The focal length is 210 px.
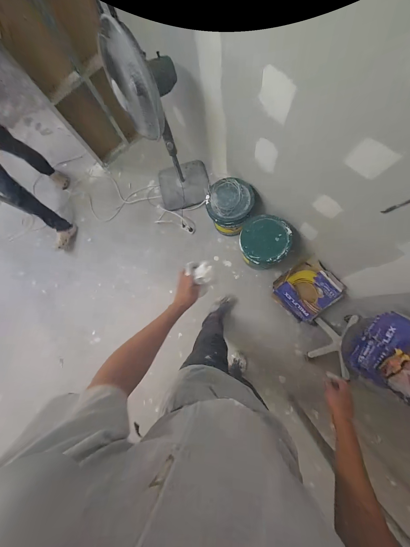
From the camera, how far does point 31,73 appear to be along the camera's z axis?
1.073 metres

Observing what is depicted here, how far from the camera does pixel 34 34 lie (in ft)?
3.319

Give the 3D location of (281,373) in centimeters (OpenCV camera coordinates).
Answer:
(48.4, 63.1, 134.4)

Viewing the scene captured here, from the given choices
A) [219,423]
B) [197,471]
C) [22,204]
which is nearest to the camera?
[197,471]

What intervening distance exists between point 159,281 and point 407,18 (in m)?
1.565

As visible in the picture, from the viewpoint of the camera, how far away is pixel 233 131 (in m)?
1.122

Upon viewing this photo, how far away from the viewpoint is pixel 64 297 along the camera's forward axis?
1.643 metres

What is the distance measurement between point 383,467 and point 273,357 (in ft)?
2.466

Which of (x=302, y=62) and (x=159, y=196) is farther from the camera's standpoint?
(x=159, y=196)

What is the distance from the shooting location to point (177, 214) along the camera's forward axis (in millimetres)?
1582

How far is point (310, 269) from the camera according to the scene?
4.292 ft

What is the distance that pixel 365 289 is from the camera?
1.171 meters

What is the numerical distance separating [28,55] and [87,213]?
2.839 ft

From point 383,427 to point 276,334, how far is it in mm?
741

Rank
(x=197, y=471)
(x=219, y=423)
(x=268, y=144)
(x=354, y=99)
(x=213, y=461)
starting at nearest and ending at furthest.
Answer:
(x=197, y=471) → (x=213, y=461) → (x=219, y=423) → (x=354, y=99) → (x=268, y=144)

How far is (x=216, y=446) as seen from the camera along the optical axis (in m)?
0.315

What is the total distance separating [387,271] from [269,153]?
2.599 feet

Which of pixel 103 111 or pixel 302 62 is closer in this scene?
pixel 302 62

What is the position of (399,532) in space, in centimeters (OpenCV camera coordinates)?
(71.6, 95.3, 78.4)

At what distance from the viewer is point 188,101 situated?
132.6 centimetres

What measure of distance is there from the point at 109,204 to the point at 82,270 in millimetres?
556

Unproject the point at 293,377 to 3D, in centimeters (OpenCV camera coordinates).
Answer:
(54.4, 63.6, 130.4)

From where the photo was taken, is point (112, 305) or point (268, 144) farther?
point (112, 305)
